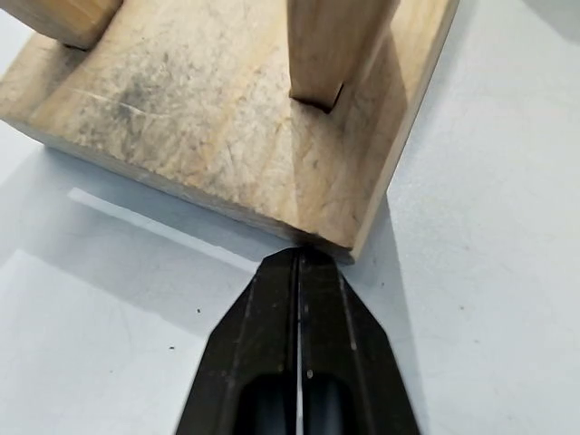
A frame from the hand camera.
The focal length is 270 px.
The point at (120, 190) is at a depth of 12 centimeters.
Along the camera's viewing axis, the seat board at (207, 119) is 9 centimeters out.
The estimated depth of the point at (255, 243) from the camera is 10 centimeters.
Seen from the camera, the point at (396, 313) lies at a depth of 9 centimeters.
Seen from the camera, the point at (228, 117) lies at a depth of 9 centimeters.
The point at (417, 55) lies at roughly 8 centimeters from the camera.
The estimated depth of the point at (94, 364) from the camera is 10 centimeters.
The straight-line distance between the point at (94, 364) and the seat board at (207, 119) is 9 centimeters.
